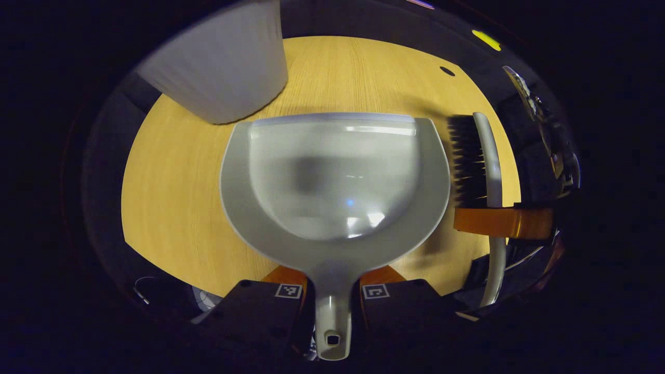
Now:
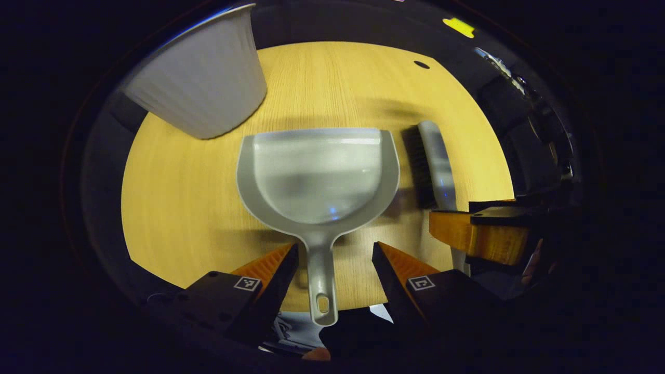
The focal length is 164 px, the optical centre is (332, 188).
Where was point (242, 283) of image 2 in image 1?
on the gripper
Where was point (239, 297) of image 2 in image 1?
on the gripper
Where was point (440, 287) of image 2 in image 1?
on the gripper
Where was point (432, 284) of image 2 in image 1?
on the gripper
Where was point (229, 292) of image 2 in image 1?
on the gripper
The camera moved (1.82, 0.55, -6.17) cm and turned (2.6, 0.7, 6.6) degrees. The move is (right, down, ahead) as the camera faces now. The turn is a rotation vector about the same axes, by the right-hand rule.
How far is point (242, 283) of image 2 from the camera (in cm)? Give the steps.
Match in image 1: it moves with the camera, so can't triangulate
Depth ≈ 6.7 cm
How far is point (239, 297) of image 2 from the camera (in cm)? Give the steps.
Match in image 1: it moves with the camera, so can't triangulate
Depth ≈ 5.4 cm
